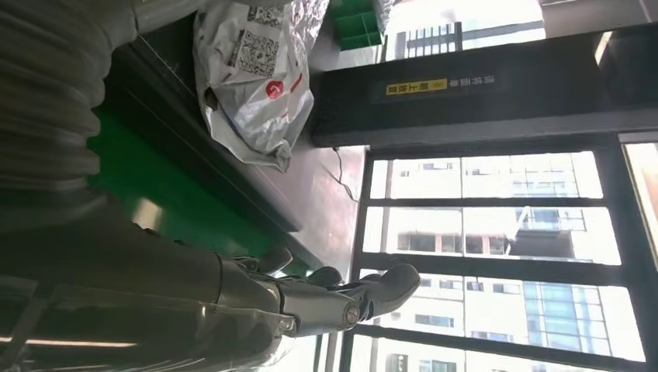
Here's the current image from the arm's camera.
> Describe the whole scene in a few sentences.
The view is turned sideways and shows a dark robotic hand and arm near a grey surface, with a green floor below. A white plastic bag with printed codes lies on the surface. Large dark-framed windows look out on pale buildings.
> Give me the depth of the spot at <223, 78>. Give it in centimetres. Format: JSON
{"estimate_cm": 25.4}
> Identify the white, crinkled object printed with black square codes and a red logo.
It is a white plastic mailing bag, or parcel.
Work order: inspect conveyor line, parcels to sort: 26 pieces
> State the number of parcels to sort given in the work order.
26 pieces
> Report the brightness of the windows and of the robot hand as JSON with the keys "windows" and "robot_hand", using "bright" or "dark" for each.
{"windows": "bright", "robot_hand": "dark"}
